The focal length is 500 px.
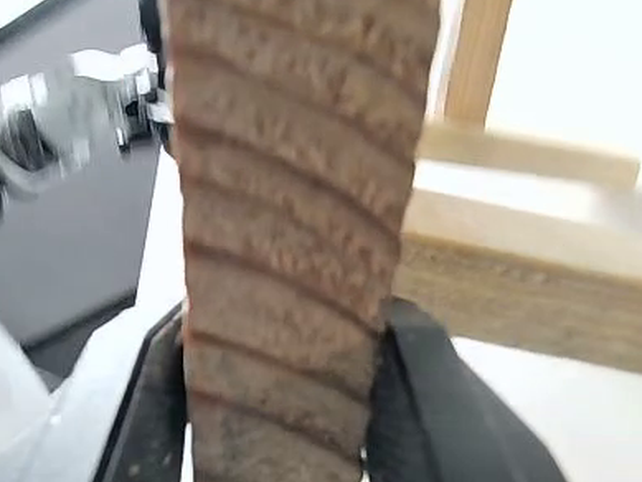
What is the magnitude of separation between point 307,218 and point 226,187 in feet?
0.040

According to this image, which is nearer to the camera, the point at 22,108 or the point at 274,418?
the point at 274,418

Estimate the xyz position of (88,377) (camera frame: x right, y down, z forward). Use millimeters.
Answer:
(-31, 18, 64)

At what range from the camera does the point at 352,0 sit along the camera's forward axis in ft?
0.228

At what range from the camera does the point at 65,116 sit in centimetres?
40.5

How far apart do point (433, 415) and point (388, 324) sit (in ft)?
0.057

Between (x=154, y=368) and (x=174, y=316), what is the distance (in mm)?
12

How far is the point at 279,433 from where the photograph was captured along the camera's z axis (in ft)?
0.255

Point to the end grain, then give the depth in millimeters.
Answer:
(281,230), 72 millimeters

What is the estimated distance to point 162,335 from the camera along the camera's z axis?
0.242ft

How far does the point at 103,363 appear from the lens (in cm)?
6.6

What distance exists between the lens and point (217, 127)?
0.229 feet

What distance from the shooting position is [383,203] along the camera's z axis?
0.240ft

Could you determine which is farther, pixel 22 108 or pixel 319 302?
pixel 22 108

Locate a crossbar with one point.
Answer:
[598,296]

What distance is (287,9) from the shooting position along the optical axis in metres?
0.069

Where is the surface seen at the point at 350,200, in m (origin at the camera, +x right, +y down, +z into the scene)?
(0.004, -0.006, 0.073)

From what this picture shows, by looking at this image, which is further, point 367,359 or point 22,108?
point 22,108
